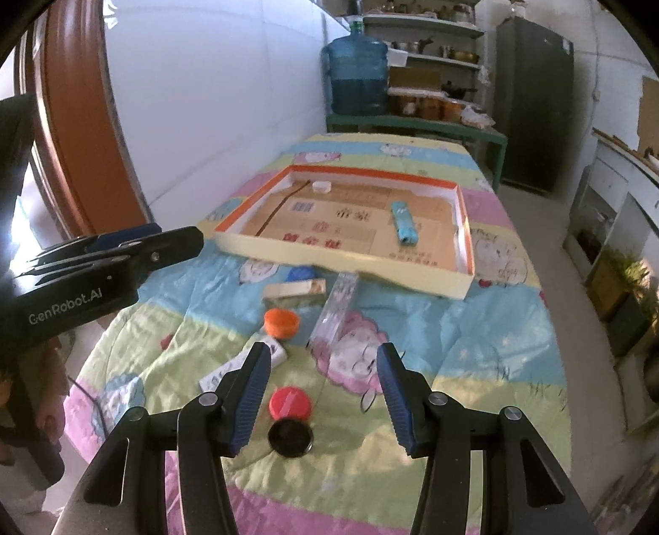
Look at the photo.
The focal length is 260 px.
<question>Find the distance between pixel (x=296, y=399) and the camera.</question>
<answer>Around 16.7 centimetres</answer>
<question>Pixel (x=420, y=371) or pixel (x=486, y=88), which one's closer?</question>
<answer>Pixel (x=420, y=371)</answer>
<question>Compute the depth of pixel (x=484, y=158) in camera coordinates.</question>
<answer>Around 193.7 centimetres</answer>
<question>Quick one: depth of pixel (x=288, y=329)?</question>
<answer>Around 21.2 centimetres</answer>
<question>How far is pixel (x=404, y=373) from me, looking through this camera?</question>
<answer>Around 9.2 centimetres</answer>
